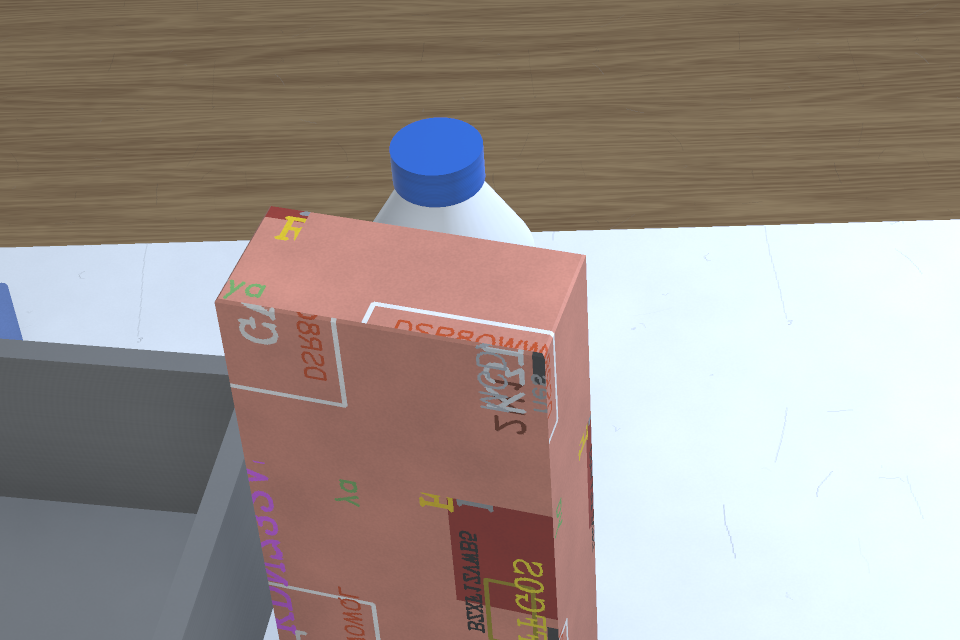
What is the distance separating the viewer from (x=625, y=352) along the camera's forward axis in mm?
811

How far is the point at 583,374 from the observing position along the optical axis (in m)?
0.601

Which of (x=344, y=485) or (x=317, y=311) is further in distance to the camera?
(x=344, y=485)

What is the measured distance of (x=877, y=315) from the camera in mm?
818

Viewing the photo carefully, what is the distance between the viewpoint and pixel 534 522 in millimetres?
595

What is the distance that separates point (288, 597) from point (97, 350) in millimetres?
122

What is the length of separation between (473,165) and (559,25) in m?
1.506

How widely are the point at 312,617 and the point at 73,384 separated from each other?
0.129 m

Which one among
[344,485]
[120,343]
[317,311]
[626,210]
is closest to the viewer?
[317,311]

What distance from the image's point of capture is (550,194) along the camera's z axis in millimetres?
1952

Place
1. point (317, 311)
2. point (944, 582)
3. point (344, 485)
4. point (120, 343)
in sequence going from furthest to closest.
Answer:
point (120, 343) > point (944, 582) > point (344, 485) > point (317, 311)

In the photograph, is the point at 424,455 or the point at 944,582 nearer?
the point at 424,455

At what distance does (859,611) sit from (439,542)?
6.86 inches

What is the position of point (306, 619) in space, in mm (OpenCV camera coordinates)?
(-54, 93, 659)

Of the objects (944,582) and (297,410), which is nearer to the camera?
(297,410)

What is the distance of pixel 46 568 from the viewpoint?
743mm

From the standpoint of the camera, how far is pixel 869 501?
748mm

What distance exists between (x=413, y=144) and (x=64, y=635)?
0.208 meters

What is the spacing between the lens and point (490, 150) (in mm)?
2005

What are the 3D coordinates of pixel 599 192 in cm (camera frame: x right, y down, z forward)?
(11.0, -11.8, 195.0)

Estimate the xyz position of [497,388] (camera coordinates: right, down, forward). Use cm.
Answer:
(0.5, 1.8, 56.3)

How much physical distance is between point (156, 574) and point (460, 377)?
218 mm

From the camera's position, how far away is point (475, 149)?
0.671 m
